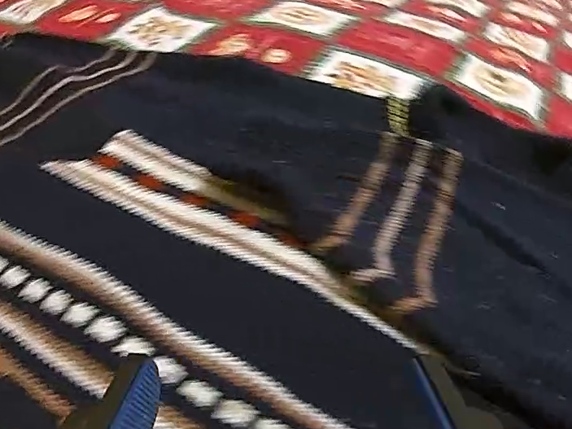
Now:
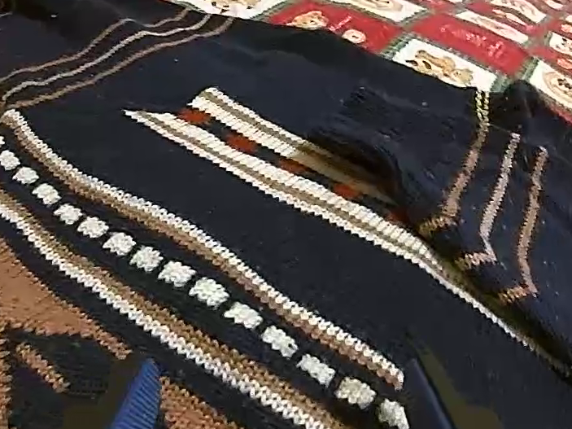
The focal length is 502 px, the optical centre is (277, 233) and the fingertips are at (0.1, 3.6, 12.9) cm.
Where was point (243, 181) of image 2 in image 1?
[145, 221]
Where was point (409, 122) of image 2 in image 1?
[308, 143]
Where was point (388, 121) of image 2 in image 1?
[285, 146]
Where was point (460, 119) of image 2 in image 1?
[364, 132]
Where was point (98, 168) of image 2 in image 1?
[18, 222]
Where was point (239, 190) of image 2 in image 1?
[141, 229]
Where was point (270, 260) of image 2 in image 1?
[167, 294]
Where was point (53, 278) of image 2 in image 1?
out of view
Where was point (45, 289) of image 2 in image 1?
out of view
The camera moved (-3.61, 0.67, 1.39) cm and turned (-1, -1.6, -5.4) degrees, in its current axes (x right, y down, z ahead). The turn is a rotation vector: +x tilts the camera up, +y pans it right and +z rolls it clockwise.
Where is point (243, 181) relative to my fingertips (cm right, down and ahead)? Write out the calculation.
In image 1: (145, 221)
Lens distortion: small
With the camera's turn undone = (145, 221) rotated by (1, 1.6, 5.4) degrees = (162, 201)
Disparity in x = 162 - 243 = -81 px
Pixels from centre = 162 - 277 = -115 px
Depth = (focal length × move right - pixels from centre × move ahead) / disparity = (502 × (-3.61) - (-115) × 1.39) / (-81) = (-1812.22 - (-159.85)) / (-81) = -1652.37 / (-81) = 20.4 cm
Right of the camera = (x - centre x) × depth / focal length = (243 - 277) × 20.4 / 502 = -1.4 cm
Down from the camera = (y - centre y) × depth / focal length = (181 - 233) × 20.4 / 502 = -2.1 cm
Offset = (right, down, depth) - fingertips = (-1.4, -2.1, 20.4) - (0.1, 3.6, 12.9) = (-1.5, -5.7, 7.5) cm
Between the fingers? no
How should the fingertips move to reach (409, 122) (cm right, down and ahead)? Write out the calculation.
In image 1: (308, 143)
Lens distortion: small
With the camera's turn undone = (308, 143) rotated by (1, 1.6, 5.4) degrees = (331, 138)
Disparity in x = 331 - 409 = -78 px
Pixels from centre = 331 - 277 = 54 px
Depth = (focal length × move right - pixels from centre × move ahead) / disparity = (502 × (-3.61) - 54 × 1.39) / (-78) = (-1812.22 - 75.06) / (-78) = -1887.28 / (-78) = 24.2 cm
Right of the camera ≈ 6.6 cm
Down from the camera ≈ -5.6 cm
Offset = (right, down, depth) - fingertips = (6.6, -5.6, 24.2) - (0.1, 3.6, 12.9) = (6.5, -9.2, 11.3) cm
Between the fingers? no
